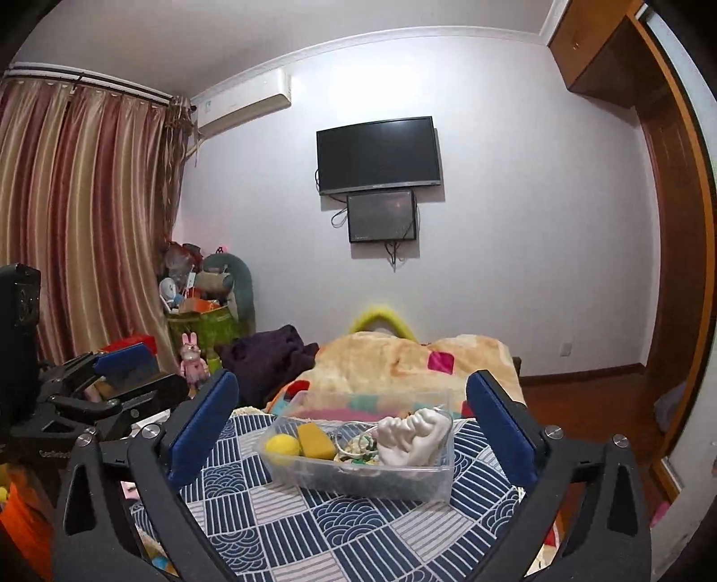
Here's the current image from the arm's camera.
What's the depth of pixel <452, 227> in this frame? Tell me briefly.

Approximately 1.5 m.

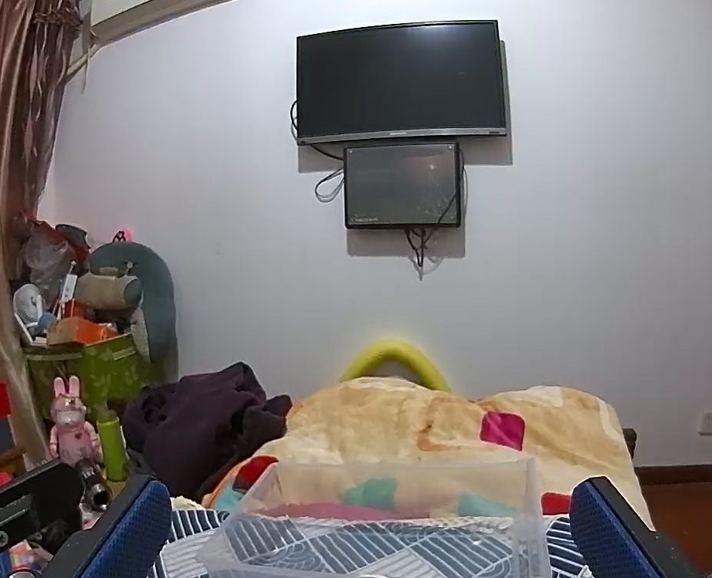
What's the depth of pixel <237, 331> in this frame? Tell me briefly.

Approximately 1.8 m.

